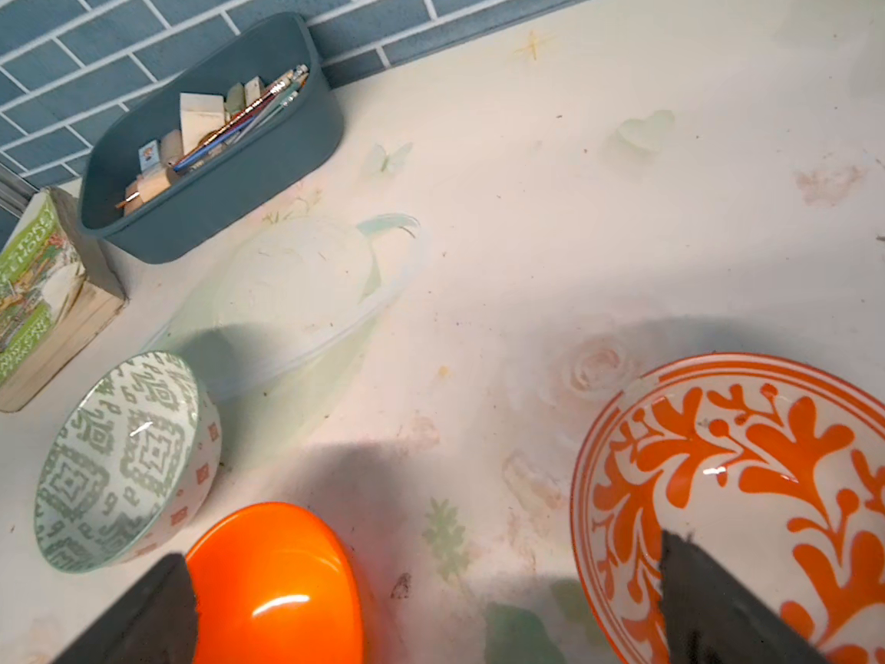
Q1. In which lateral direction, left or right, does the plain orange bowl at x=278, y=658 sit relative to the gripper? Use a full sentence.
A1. Relative to the gripper, the plain orange bowl at x=278, y=658 is on the left.

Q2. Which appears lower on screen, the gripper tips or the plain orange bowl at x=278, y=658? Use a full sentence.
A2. The plain orange bowl at x=278, y=658 is lower in the picture.

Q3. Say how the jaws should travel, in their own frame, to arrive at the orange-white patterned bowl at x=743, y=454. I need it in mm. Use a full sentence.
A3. The gripper should go 134mm to the right, 70mm down and 100mm forward.

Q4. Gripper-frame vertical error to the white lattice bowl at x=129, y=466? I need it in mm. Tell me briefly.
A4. The gripper should go 163mm down.

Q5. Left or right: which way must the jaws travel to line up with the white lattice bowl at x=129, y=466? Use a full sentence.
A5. From the hand's current position, the white lattice bowl at x=129, y=466 is to the left.

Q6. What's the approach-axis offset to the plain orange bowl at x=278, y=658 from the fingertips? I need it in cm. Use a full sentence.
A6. The approach-axis offset between the TCP and the plain orange bowl at x=278, y=658 is 8.1cm.

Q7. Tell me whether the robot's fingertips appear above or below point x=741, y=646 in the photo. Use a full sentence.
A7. The robot's fingertips appear above point x=741, y=646 in the photo.

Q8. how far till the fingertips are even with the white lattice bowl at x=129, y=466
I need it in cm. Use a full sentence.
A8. Depth-wise, along the approach, the white lattice bowl at x=129, y=466 lies in front of the fingers by 18.1cm.

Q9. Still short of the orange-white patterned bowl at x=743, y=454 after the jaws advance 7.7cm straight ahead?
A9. yes

